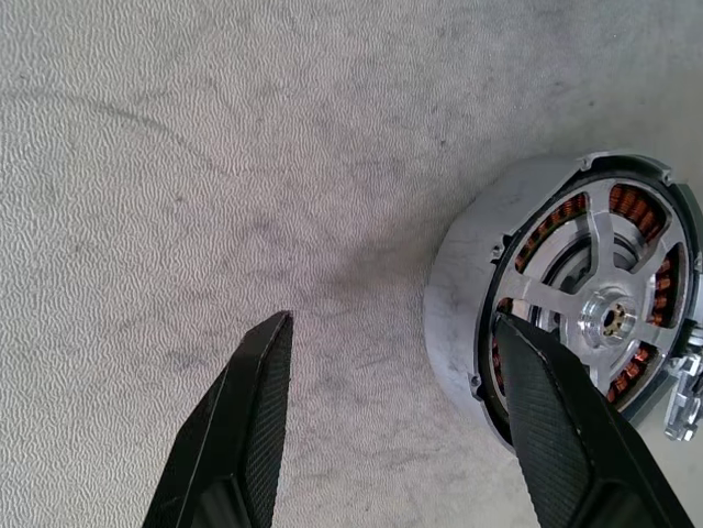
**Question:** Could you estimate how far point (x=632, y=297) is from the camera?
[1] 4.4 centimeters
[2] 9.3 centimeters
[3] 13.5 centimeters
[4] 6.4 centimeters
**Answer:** 3

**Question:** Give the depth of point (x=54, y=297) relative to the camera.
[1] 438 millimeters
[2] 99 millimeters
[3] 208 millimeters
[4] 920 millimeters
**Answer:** 2

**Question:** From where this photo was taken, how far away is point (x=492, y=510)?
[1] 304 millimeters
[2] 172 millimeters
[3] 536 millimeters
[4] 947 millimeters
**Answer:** 2

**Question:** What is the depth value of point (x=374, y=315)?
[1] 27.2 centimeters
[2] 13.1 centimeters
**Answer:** 2

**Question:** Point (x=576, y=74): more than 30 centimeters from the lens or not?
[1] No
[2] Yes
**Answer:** 1

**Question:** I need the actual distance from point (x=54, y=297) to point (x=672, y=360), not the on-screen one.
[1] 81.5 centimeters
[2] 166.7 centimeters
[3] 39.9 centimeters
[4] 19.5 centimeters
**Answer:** 4

